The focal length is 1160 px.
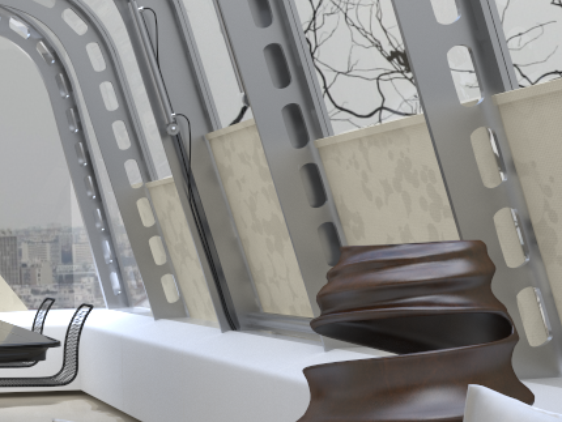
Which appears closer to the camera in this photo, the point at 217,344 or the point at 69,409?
the point at 217,344

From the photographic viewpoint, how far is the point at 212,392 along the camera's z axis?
6444 millimetres

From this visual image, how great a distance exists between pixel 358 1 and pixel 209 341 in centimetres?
266

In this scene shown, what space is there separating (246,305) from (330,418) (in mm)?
3881

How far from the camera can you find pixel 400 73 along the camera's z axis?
4.84 meters

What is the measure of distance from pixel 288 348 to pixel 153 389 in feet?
6.16

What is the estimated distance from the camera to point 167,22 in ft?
22.7

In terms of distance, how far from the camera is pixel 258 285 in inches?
275

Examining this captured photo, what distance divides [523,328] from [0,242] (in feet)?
22.3

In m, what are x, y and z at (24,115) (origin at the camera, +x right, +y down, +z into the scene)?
(-2.21, -0.83, 9.91)

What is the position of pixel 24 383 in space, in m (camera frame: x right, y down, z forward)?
(-1.56, 1.05, 6.89)

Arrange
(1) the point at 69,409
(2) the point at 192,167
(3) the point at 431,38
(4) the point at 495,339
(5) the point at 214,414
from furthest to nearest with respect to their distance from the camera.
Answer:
1. (1) the point at 69,409
2. (2) the point at 192,167
3. (5) the point at 214,414
4. (3) the point at 431,38
5. (4) the point at 495,339

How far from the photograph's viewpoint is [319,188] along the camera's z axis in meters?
5.74

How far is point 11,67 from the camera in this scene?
32.0 ft

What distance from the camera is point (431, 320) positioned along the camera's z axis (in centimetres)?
363

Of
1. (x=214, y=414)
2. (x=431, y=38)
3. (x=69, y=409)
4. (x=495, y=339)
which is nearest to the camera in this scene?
(x=495, y=339)

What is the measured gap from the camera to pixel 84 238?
10.3 metres

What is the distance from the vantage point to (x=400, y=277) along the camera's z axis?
315 centimetres

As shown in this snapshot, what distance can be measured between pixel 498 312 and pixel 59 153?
7295mm

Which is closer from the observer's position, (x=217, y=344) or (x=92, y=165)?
(x=217, y=344)

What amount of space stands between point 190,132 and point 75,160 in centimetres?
325

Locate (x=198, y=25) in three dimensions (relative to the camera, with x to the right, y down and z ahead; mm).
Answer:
(-481, -1063, 6732)

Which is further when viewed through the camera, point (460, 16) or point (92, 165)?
point (92, 165)
